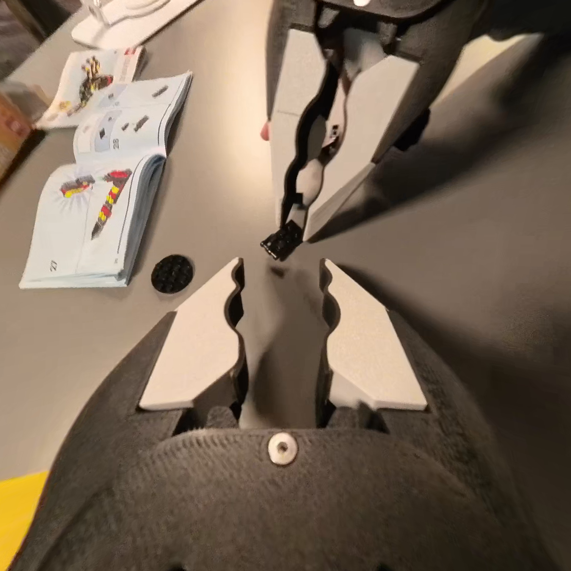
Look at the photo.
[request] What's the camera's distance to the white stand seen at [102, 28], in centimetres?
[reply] 36.6 centimetres
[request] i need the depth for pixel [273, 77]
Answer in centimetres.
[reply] 13.2 centimetres
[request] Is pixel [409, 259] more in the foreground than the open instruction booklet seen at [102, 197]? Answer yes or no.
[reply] yes
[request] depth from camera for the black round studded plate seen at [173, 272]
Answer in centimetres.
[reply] 18.2 centimetres
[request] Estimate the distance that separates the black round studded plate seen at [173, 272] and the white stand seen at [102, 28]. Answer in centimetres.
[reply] 46.8 centimetres
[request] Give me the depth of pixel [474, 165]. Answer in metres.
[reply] 0.179 metres
